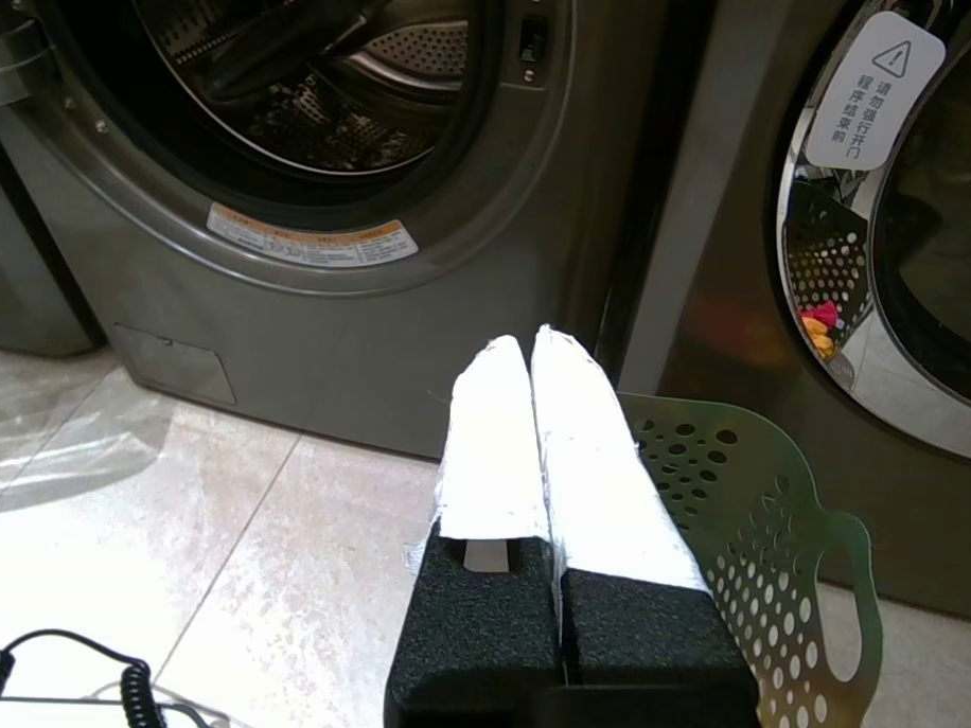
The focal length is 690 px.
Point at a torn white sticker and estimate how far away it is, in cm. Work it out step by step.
Location: (895, 56)
Endpoints: (833, 76), (905, 117)
Span in the image = √((905 − 833)² + (117 − 76)²) = 83 px
True span ≈ 5.3 cm
Depth = focal length × true span / span in the image = 690 × 5.3 / 83 = 44.1 cm
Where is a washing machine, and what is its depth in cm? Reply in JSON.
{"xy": [895, 287], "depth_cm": 52.8}
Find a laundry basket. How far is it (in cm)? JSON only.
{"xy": [725, 464], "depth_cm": 67.8}
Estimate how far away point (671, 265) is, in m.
0.615
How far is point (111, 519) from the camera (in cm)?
90.9
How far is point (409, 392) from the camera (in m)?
0.857
